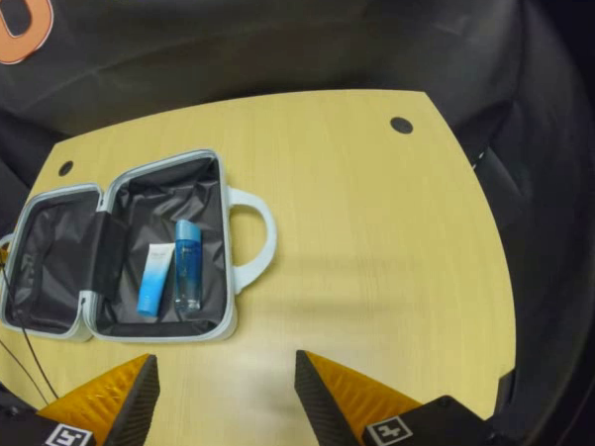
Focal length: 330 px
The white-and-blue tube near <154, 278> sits 420 mm from the camera.
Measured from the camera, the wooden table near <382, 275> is 442 mm away.
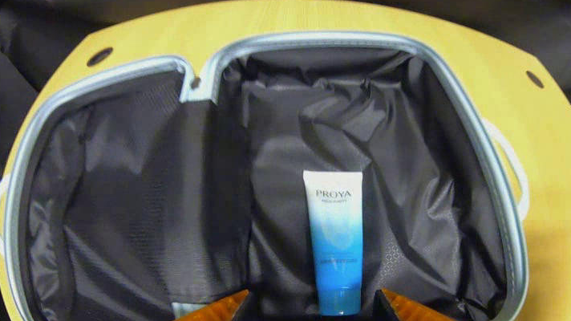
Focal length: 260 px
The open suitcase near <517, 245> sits 120 mm from the camera.
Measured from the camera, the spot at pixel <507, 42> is 403 mm away.
